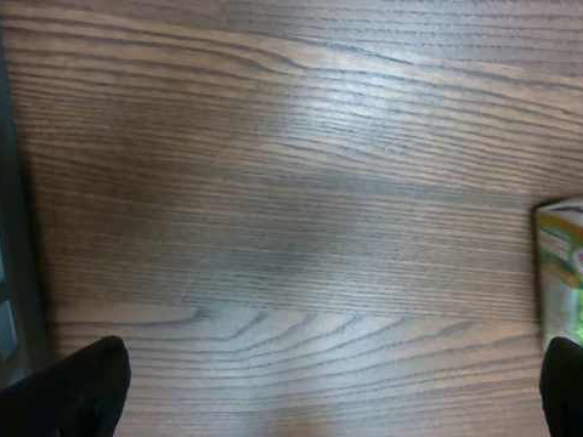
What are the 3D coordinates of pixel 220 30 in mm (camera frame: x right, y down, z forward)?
(-37, -99, 212)

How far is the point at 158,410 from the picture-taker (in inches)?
11.09

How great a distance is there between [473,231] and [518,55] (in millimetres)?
108

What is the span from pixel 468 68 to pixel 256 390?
24.9cm

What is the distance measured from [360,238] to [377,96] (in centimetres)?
8.6

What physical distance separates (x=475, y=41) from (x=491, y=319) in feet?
0.598

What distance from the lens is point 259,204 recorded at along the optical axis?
0.785 feet

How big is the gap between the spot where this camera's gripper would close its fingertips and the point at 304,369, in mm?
192

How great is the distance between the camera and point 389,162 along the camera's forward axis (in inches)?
9.12

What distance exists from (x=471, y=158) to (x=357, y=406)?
7.53 inches

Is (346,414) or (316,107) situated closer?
(316,107)

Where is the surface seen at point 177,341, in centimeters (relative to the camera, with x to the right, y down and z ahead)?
(-7.4, 8.1, 26.6)

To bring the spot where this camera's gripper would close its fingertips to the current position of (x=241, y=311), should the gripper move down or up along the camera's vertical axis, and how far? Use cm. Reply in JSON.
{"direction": "down", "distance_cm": 2.6}

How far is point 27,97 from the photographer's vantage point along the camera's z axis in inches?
8.76

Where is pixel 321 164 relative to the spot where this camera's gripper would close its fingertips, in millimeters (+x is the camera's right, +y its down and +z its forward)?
(10, -66, 137)

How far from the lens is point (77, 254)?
24.8cm

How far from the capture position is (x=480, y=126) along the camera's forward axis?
0.225 meters

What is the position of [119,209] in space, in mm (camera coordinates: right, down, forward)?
(-100, -5, 240)

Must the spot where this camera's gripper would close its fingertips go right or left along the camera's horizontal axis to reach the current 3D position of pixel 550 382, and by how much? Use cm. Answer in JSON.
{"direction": "right", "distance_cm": 4.7}

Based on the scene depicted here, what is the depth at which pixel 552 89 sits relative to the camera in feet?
0.719

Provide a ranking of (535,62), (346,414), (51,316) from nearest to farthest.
1. (535,62)
2. (51,316)
3. (346,414)

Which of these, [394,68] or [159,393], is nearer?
[394,68]

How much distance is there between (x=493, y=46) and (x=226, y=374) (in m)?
0.266

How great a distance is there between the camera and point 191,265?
251mm

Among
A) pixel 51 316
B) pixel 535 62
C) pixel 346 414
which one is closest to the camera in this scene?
pixel 535 62

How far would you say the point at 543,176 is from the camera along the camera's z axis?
234 mm
